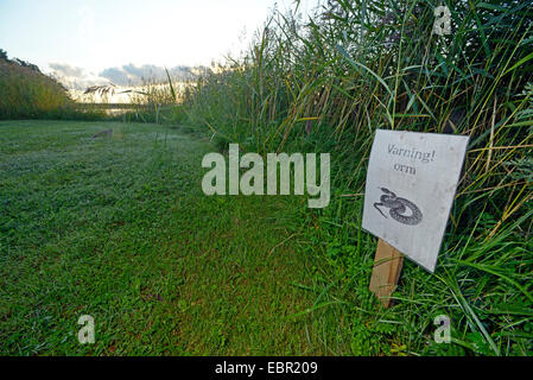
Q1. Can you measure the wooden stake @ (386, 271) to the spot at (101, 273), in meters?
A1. About 0.598 meters.

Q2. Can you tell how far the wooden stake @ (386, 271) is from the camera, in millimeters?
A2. About 505 millimeters.

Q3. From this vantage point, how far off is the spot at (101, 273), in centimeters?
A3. About 57.0 centimeters.

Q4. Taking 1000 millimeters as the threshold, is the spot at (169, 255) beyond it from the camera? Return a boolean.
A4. False

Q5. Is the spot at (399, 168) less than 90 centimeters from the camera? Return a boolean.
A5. True

